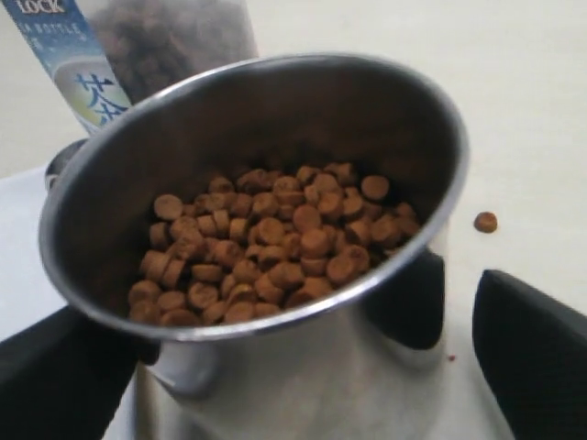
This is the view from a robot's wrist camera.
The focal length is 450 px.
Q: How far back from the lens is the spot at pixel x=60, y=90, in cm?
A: 15.5 centimetres
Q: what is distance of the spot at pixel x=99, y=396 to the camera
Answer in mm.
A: 98 millimetres
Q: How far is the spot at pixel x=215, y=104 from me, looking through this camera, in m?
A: 0.123 metres
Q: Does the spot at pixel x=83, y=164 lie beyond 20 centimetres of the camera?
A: No
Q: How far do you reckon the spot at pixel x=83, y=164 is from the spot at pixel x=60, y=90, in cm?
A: 6.7 centimetres
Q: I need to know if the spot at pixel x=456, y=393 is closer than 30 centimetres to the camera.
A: Yes
